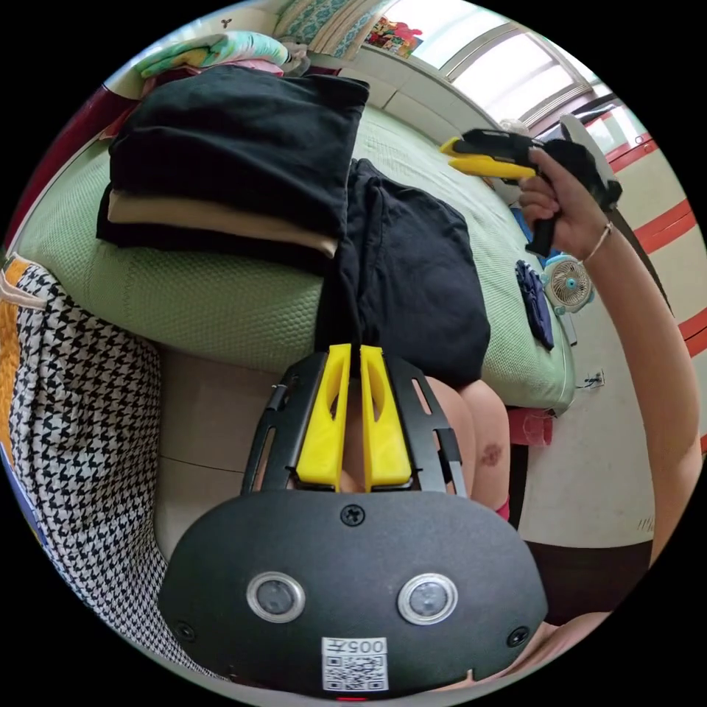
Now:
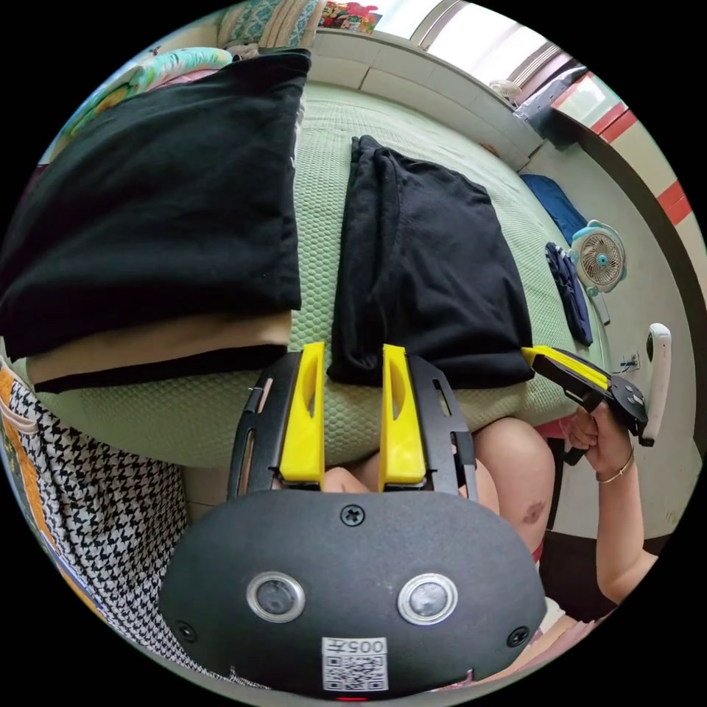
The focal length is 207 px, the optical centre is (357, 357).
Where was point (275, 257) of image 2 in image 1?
[340, 205]
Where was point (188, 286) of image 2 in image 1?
[302, 197]
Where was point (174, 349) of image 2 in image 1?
[267, 232]
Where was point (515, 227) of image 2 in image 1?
[491, 244]
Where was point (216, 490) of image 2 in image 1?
[191, 445]
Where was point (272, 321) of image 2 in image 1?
[329, 239]
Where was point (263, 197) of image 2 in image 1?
[338, 174]
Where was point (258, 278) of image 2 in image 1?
[334, 210]
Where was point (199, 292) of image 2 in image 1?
[305, 202]
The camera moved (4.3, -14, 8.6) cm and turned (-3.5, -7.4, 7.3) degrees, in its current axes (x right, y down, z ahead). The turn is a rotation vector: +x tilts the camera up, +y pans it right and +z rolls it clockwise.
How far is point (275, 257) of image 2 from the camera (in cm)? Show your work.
In image 1: (340, 205)
Lens distortion: too large to triangulate
Estimated depth ≈ 14.0 cm
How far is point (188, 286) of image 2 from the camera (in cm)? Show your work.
In image 1: (302, 197)
Lens distortion: too large to triangulate
Estimated depth ≈ 9.8 cm
